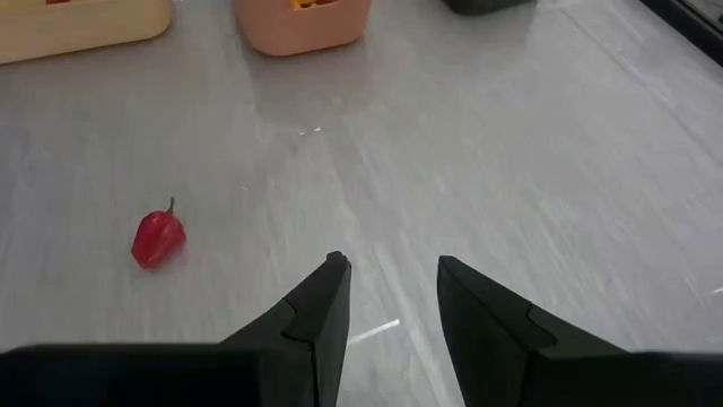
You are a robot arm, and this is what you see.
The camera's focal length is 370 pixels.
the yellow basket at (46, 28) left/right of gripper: Left.
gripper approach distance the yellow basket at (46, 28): 25.6 cm.
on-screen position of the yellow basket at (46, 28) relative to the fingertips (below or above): Above.
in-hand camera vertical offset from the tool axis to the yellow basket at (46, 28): 8.9 cm up.
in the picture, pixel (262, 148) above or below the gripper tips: Above.
